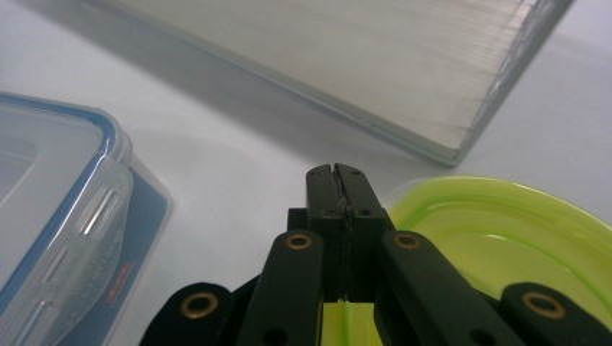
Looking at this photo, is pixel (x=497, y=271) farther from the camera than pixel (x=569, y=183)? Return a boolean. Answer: false
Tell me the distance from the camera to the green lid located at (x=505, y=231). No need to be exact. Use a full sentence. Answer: The range from the camera to the green lid located at (x=505, y=231) is 153 mm.
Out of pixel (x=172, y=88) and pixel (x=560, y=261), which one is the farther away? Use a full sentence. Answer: Looking at pixel (x=172, y=88) and pixel (x=560, y=261), the one further back is pixel (x=172, y=88).
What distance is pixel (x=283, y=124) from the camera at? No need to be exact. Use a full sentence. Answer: Pixel (x=283, y=124) appears at a camera distance of 208 mm.
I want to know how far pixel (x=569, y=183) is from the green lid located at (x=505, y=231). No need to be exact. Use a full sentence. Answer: The straight-line distance between pixel (x=569, y=183) and the green lid located at (x=505, y=231) is 58 mm.
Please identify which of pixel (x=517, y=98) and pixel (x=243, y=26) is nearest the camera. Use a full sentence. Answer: Of pixel (x=517, y=98) and pixel (x=243, y=26), the lower depth value goes to pixel (x=517, y=98).
